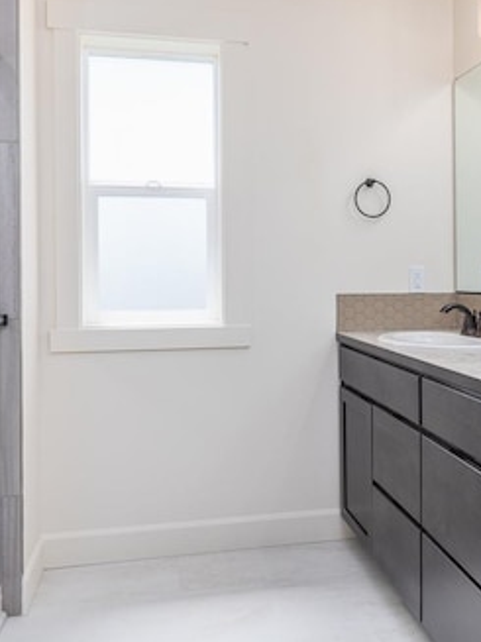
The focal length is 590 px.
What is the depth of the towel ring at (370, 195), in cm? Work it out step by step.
Edge pixels: (372, 177), (372, 220)
Real span ≈ 19.1 cm
Span in pixels = 220 − 177 = 43 px
Distance from the camera = focal length × real span / span in pixels = 590 × 19.1 / 43 = 262.1 cm
